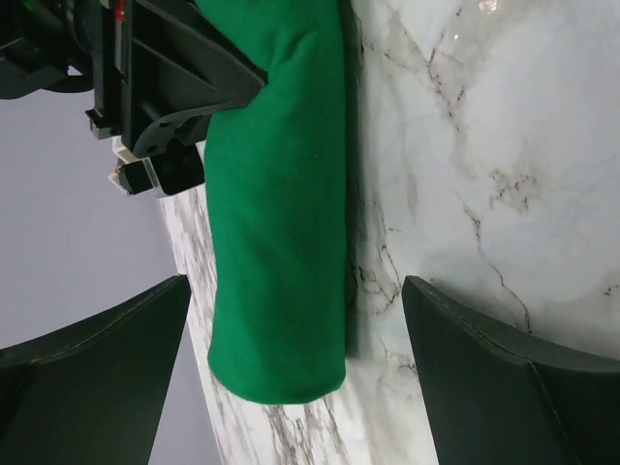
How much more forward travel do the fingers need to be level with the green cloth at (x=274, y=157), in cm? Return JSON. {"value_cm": 4.3}
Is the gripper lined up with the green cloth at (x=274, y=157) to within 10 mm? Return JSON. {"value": false}
